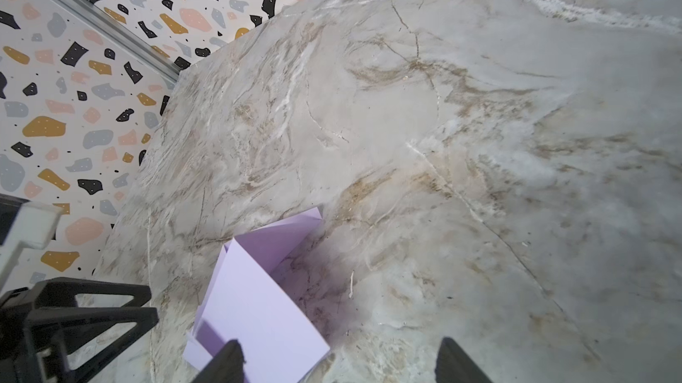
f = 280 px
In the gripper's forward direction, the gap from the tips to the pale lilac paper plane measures 7.4 cm.
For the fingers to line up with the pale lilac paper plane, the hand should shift 6.1 cm left.
